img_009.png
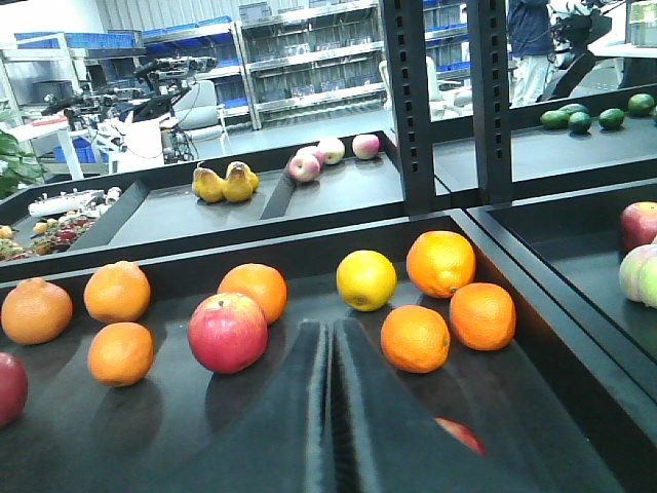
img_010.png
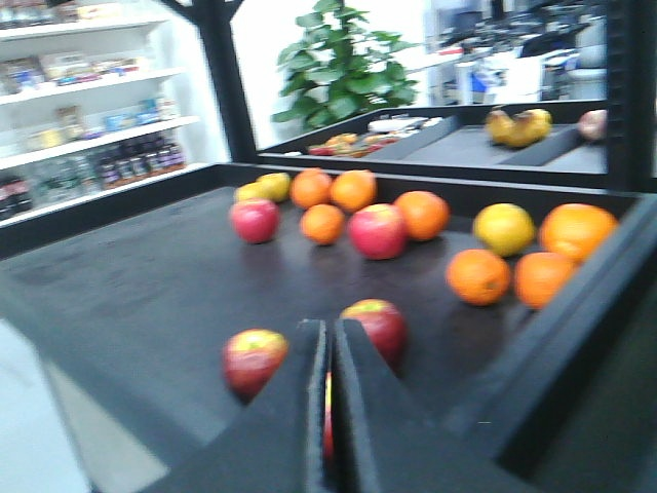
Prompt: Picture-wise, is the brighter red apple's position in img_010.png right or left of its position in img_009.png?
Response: right

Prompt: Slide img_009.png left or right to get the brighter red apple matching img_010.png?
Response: right

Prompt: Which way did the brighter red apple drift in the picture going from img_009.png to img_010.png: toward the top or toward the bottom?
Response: toward the top

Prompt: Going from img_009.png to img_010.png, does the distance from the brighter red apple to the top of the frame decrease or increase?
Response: decrease

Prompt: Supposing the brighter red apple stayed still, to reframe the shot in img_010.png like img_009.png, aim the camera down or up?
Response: up

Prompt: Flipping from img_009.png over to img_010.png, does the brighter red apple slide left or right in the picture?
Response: right

